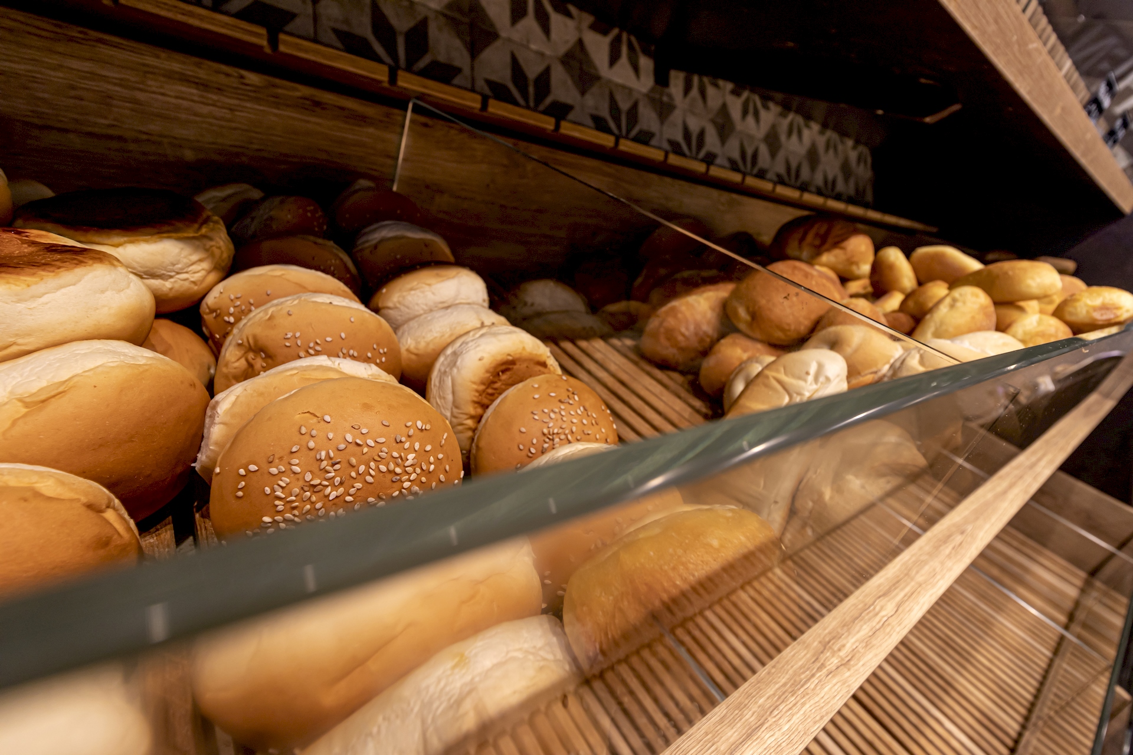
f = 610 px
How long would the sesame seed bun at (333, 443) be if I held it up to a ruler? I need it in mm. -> 111
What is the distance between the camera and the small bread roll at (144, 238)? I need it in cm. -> 35.2
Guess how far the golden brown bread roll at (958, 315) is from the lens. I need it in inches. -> 21.5
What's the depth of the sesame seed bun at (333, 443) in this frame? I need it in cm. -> 27.7
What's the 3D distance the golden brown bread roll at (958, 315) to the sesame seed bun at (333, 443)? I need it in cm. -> 53.6
